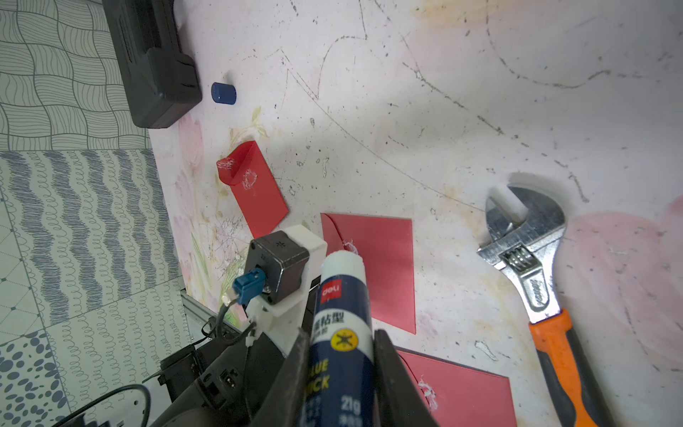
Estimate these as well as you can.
[request] Can you tell me which is farther away, the point at column 274, row 241 or the point at column 214, row 293?
[reply] point at column 214, row 293
[request] distance camera the point at column 336, row 302
[m] Roughly is fine. Number only.
[reply] 0.09
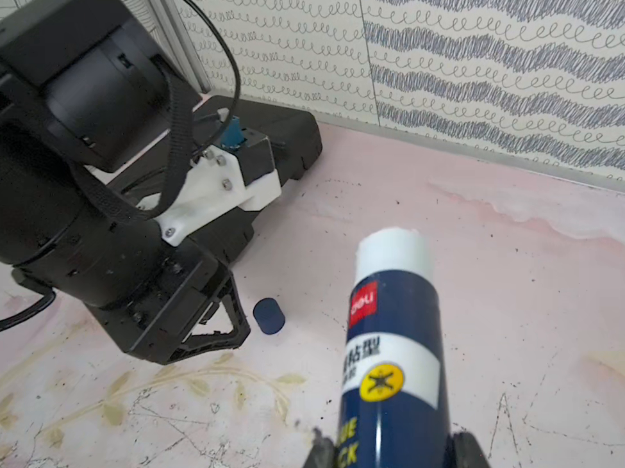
[request] Can you tell me which is farther away, the point at column 471, row 236 or the point at column 143, row 244?
[reply] point at column 471, row 236
[request] distance camera the point at column 302, row 63
[m] Roughly is fine. Number only.
[reply] 0.67
